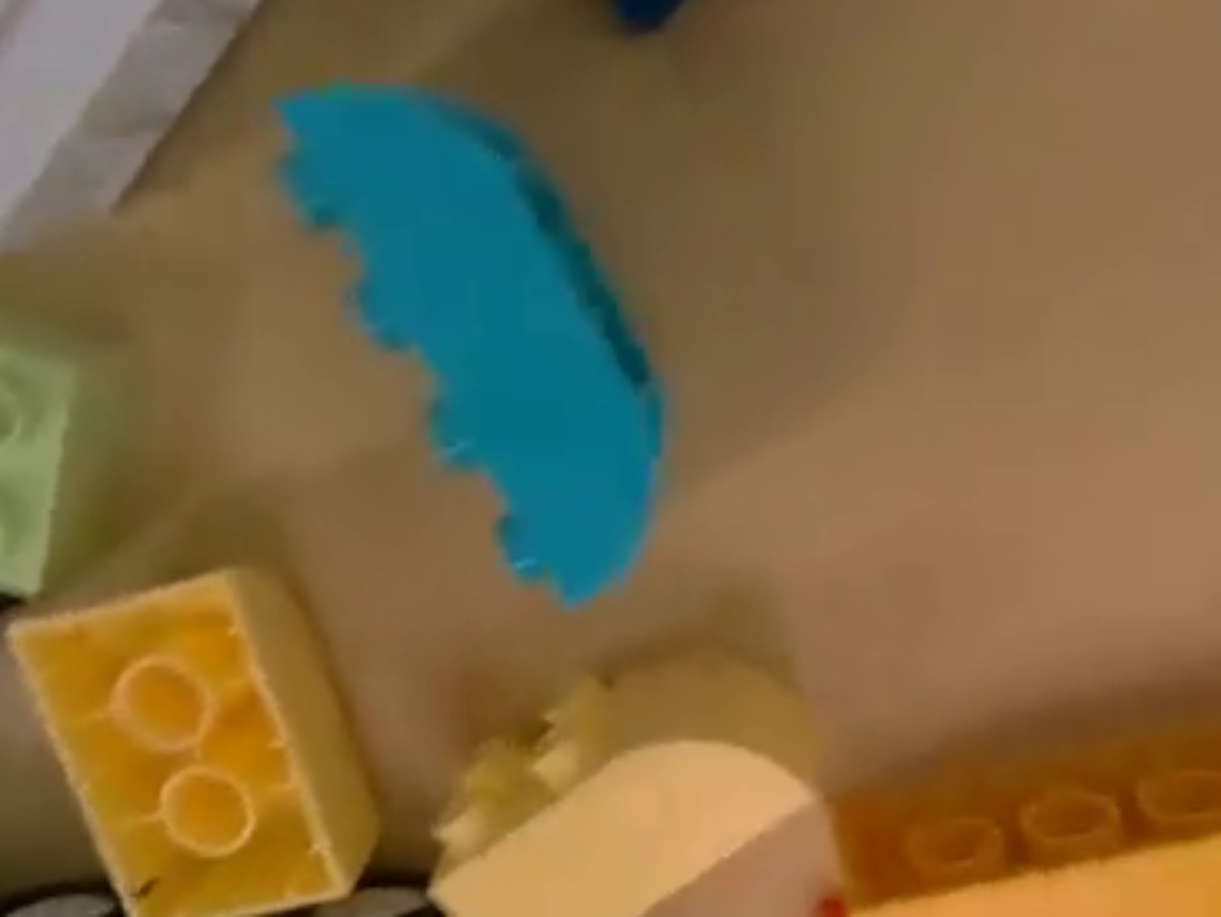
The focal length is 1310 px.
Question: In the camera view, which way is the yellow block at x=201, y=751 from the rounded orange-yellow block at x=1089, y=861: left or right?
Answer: left

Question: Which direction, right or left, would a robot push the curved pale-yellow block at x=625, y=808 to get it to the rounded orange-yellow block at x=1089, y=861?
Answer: right

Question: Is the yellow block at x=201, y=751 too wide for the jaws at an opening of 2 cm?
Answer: yes

